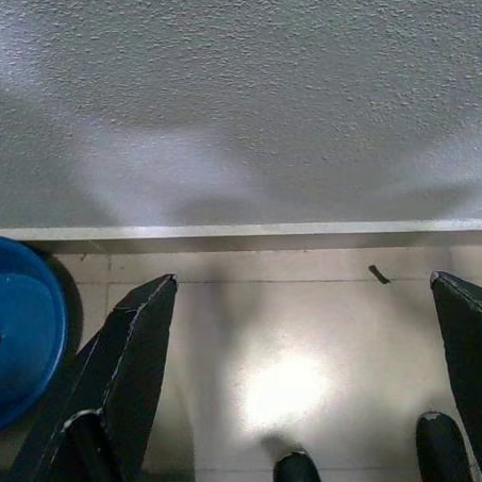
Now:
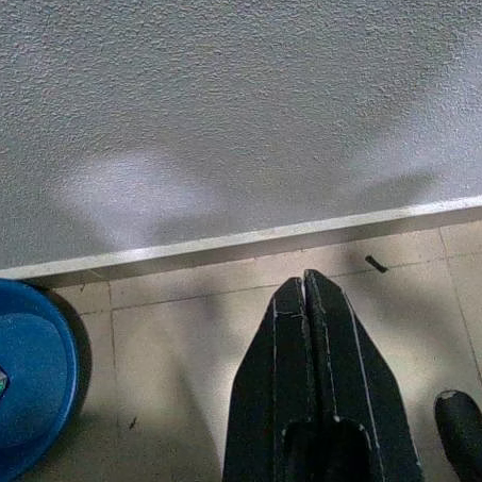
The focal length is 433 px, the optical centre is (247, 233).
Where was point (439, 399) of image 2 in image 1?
[422, 419]
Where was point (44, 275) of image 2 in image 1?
[45, 239]
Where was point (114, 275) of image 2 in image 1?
[115, 249]
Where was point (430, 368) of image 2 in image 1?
[418, 386]
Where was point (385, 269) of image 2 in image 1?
[387, 281]
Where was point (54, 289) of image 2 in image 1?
[54, 255]
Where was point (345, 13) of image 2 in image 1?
[367, 11]
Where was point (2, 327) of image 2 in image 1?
[0, 285]
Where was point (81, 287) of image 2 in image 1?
[81, 257]
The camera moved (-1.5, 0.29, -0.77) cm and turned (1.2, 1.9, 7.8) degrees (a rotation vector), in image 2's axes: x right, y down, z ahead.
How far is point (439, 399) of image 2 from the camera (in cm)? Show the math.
In image 1: (422, 419)
Lens distortion: small
Without the rotation = (422, 419) rotated by (-1.2, -1.9, -7.8) degrees = (431, 403)
Shift in x = 431 - 439 = -8 px, too small to triangulate
Depth ≈ 68.0 cm
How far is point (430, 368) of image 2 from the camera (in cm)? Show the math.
In image 1: (418, 386)
Lens distortion: small
Without the rotation = (418, 386) rotated by (-1.2, -1.9, -7.8) degrees = (422, 371)
Shift in x = 422 - 430 = -8 px, too small to triangulate
Depth ≈ 70.6 cm
